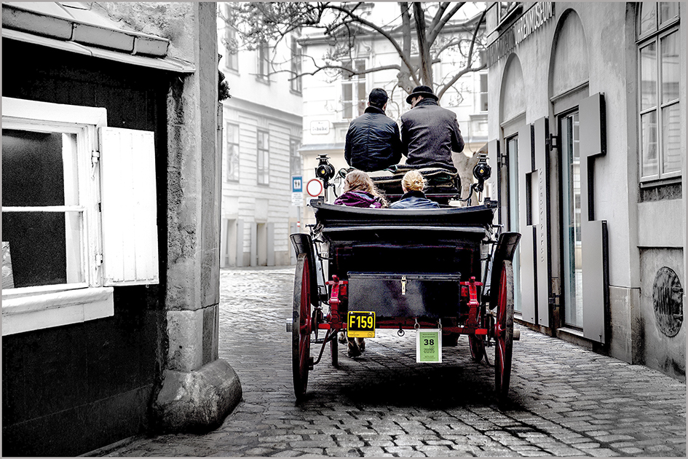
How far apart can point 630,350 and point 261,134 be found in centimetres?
2940

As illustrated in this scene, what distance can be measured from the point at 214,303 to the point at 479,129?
83.8 feet

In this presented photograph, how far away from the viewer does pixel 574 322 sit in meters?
10.3

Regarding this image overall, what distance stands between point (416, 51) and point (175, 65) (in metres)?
25.0

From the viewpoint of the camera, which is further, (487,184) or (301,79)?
(301,79)

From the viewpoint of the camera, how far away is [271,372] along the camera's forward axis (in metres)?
8.16

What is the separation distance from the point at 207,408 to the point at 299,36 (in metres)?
28.9

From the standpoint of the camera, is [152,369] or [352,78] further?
[352,78]

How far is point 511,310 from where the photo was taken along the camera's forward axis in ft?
20.0

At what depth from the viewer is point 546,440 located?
535cm

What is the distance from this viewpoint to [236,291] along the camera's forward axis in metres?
19.3

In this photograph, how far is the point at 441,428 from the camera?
18.8 feet

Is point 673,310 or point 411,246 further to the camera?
point 673,310

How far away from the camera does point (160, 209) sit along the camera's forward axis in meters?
5.74

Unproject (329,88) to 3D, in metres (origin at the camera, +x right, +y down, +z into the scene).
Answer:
(-0.60, -5.84, 32.22)

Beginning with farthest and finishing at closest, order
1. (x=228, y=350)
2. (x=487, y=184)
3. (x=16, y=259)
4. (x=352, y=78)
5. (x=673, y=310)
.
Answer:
(x=352, y=78) → (x=487, y=184) → (x=228, y=350) → (x=673, y=310) → (x=16, y=259)

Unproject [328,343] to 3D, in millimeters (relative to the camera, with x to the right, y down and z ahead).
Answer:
(-199, 1482, 10117)

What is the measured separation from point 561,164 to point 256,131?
26303mm

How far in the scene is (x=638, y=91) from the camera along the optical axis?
830 centimetres

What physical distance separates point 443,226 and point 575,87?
4.68 meters

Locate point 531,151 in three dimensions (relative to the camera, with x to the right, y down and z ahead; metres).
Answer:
(2.76, -1.15, 11.42)

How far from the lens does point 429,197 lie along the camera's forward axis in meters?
7.88

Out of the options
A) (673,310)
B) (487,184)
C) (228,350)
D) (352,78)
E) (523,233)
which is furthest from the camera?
(352,78)
